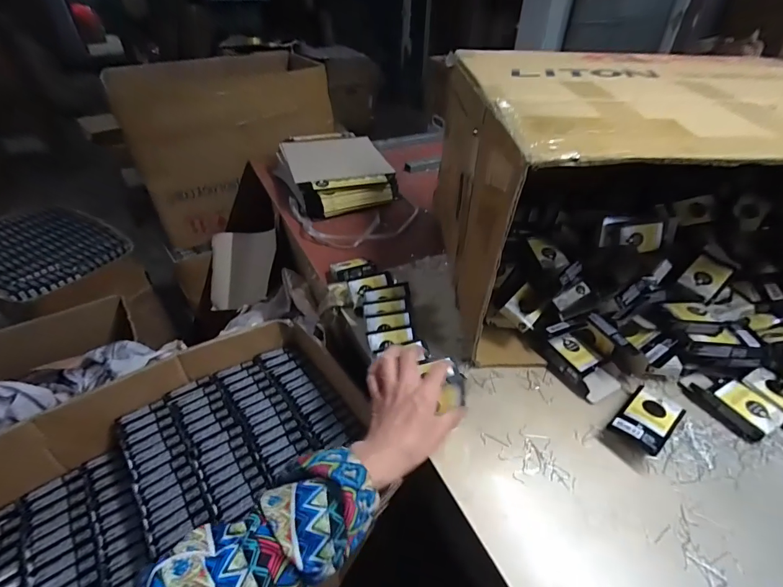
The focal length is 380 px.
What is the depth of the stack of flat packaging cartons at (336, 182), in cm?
98.8
